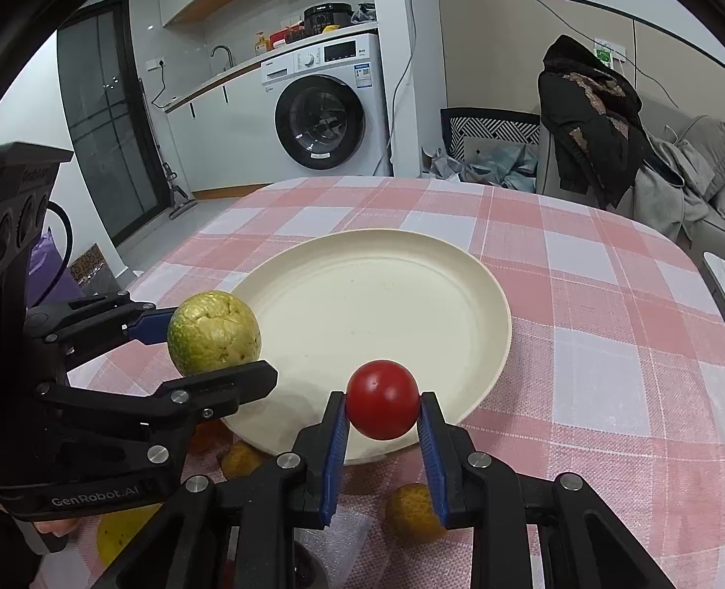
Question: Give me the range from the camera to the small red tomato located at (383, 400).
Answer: 3.9 inches

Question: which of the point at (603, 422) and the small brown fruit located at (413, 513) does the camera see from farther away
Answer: the point at (603, 422)

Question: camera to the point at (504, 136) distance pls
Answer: 56.3 inches

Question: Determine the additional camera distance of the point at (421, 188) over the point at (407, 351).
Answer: 8.4 inches

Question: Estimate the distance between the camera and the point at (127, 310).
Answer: 5.1 inches

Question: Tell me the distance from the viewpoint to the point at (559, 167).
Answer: 29.1 inches

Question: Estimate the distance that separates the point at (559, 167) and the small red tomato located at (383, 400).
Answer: 38.1 inches

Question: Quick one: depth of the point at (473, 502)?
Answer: 2.3 inches

